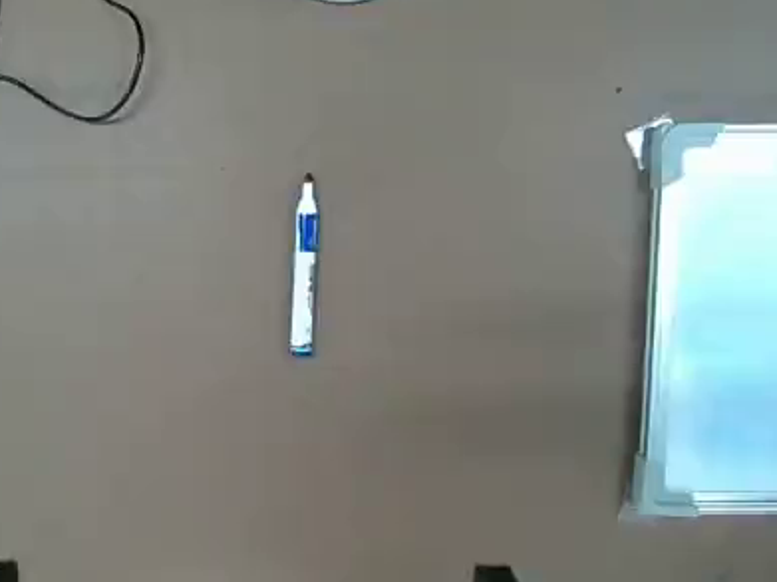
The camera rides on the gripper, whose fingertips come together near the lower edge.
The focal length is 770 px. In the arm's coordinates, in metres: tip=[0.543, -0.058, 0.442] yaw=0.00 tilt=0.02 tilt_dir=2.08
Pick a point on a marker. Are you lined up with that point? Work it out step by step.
Marker: pixel (309, 211)
Going straight down, the gripper lands at: (297, 333)
Offset right in the picture ≈ 0.009 m
Offset up in the picture ≈ 0.091 m
Picture right, in the arm's axes = (cos(yaw), sin(yaw)) = (cos(0.00), sin(0.00)) = (1.000, 0.000)
Picture up, in the arm's axes = (-sin(yaw), cos(yaw)) = (0.000, 1.000)
Move = offset right × picture right + offset up × picture up = 0.009 × (1.000, 0.000) + 0.091 × (0.000, 1.000) = (0.009, 0.091) m
New position = tip + move = (0.543, -0.058) + (0.009, 0.091) = (0.552, 0.033) m
Length of the move = √(0.009² + 0.091²) = 0.091 m
Lined up (within 0.02 m)? 0.091 ≥ 0.02, so no
